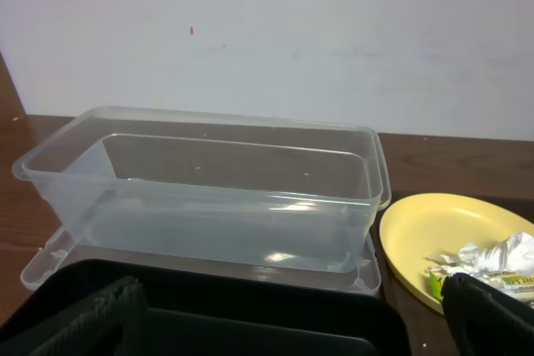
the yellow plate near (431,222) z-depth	37.5cm.
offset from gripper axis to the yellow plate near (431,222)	16.3cm to the right, then 13.9cm down.
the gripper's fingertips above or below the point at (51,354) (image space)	Above.
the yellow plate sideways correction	16.3cm to the right.
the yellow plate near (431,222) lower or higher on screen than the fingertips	Higher.
